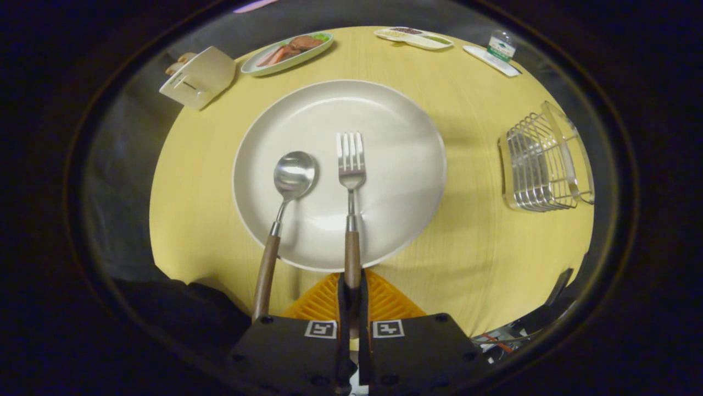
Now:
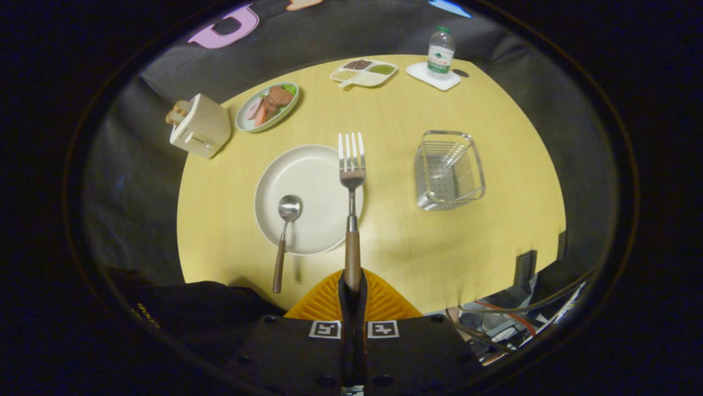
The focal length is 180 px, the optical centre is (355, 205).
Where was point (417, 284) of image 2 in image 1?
[472, 311]
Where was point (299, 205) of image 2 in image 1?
[313, 172]
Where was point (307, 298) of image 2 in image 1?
on the gripper
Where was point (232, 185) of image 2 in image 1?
[215, 140]
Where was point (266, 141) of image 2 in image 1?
[274, 86]
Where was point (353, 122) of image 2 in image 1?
[408, 74]
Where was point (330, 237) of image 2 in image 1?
[364, 237]
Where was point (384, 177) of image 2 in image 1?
[456, 149]
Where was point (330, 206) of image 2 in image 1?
[369, 181]
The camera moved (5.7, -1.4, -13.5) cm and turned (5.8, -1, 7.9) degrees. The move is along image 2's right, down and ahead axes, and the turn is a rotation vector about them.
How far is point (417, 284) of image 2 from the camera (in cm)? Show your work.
Match in image 1: (472, 311)
Lens distortion: too large to triangulate
Depth: about 26.0 cm
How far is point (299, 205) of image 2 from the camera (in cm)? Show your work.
Match in image 1: (313, 172)
Lens distortion: small
With the camera's turn undone = (313, 172) rotated by (-5.8, 1, -7.9) degrees = (314, 196)
Shift in x = 314 - 299 = 15 px
Pixels from centre = 314 - 355 = -41 px
Depth = (focal length * move right - pixels from centre * move ahead) / shift = (180 * 5.7 - (-41) * (-13.5)) / 15 = (1026 - 553.5) / 15 = 472.5 / 15 = 31.5 cm
